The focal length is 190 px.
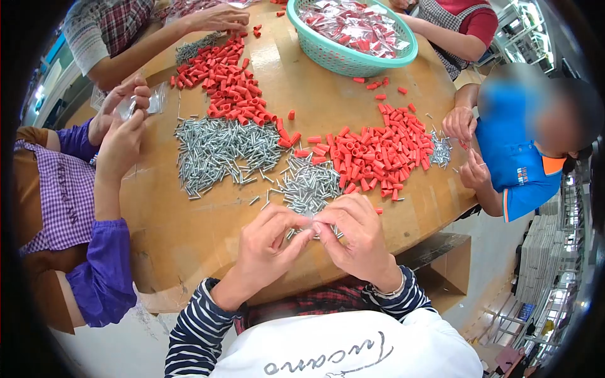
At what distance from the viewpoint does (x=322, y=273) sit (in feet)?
1.001

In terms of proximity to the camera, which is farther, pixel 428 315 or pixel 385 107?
pixel 385 107

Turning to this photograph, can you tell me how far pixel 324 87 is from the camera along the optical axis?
1.129ft

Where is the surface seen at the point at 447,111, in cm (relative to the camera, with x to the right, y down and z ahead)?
(37.7, -21.1, 41.2)

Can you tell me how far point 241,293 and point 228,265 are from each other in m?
0.076

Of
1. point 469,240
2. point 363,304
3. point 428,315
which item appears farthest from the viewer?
point 469,240

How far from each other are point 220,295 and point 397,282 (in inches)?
10.13

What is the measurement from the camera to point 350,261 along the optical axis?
0.217 m

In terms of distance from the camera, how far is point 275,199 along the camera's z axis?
304 millimetres

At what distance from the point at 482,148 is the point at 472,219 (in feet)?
4.093

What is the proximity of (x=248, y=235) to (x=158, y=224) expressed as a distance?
0.206 meters

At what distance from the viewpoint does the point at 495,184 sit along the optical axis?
0.396m

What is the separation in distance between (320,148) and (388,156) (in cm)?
12.6

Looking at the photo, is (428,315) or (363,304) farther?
(363,304)

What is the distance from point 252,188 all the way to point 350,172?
0.164 metres

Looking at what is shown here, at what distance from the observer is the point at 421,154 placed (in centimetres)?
36.2

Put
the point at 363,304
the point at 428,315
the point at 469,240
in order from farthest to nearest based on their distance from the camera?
the point at 469,240 → the point at 363,304 → the point at 428,315

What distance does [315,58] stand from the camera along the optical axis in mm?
318

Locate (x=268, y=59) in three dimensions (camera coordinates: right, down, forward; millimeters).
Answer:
(-88, -261, 329)

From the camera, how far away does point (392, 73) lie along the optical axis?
38.0 centimetres

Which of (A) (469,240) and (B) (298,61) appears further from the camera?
(A) (469,240)

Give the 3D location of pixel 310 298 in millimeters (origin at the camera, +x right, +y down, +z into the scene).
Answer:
(-2, 203, 310)

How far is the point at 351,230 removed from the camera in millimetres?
208
